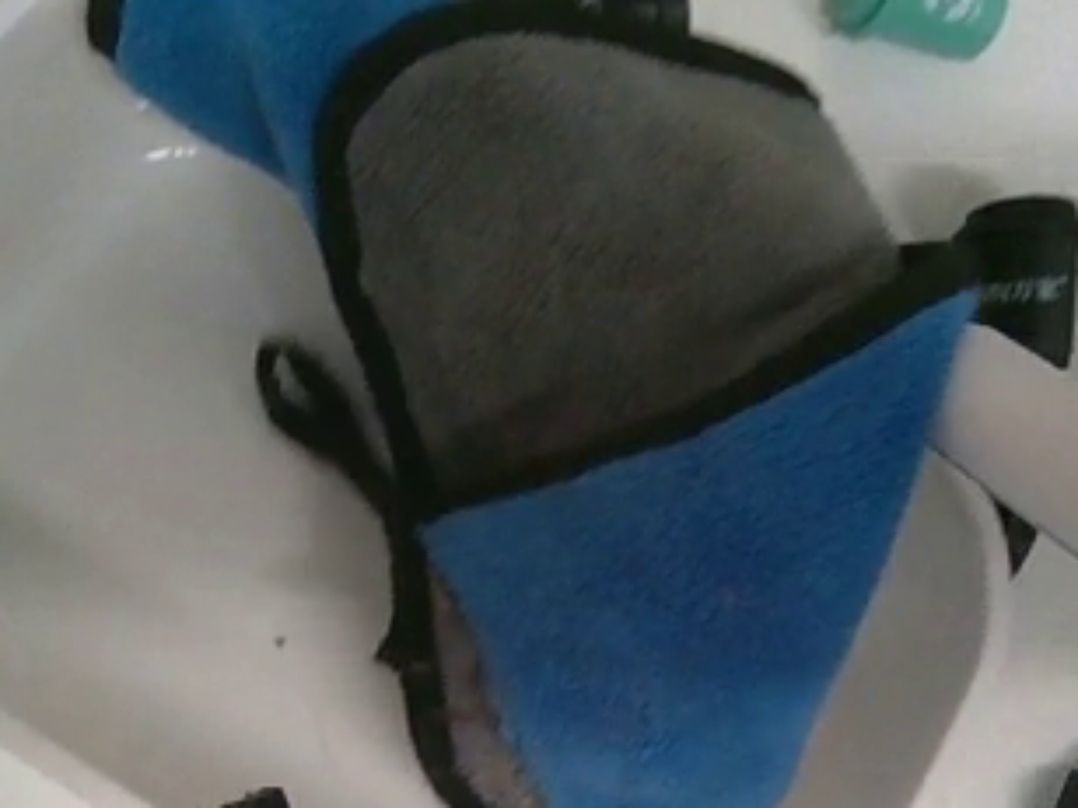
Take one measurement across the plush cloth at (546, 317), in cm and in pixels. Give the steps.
True span ≈ 14.1 cm
Opposite edges: (292, 433), (856, 177)
Apparent span = √((856 - 292)² + (433 - 177)²) = 619 px
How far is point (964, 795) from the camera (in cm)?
35.9
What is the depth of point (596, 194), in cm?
27.6
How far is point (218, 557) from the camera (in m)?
0.319
